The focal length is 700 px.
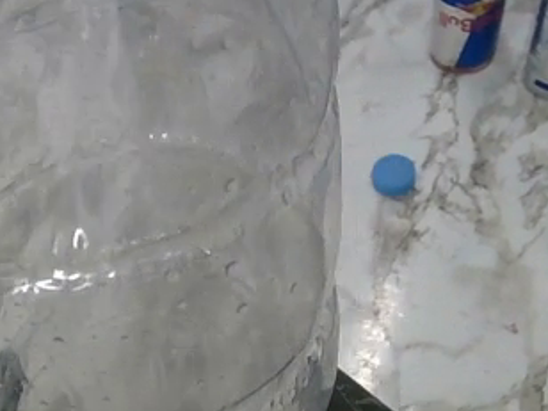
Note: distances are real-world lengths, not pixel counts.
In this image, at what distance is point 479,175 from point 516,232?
2.17 inches

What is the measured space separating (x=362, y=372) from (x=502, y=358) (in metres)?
0.090

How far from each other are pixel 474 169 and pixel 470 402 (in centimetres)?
18.5

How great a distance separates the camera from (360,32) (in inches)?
25.68

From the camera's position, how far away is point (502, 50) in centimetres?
61.6

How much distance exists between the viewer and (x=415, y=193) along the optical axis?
0.546m

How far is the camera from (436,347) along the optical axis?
47.3cm

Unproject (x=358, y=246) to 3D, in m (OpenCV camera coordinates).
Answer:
(0.061, 0.031, 0.526)

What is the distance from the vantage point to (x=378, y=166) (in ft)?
1.812

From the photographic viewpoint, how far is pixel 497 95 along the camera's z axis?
59.0 centimetres

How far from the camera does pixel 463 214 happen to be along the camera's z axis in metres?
0.530

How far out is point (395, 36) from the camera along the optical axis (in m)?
0.644

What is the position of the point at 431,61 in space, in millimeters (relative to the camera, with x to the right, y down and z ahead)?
(130, -119, 620)

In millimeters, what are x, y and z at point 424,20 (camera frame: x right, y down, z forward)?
(129, -160, 649)

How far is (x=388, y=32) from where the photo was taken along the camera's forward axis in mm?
647
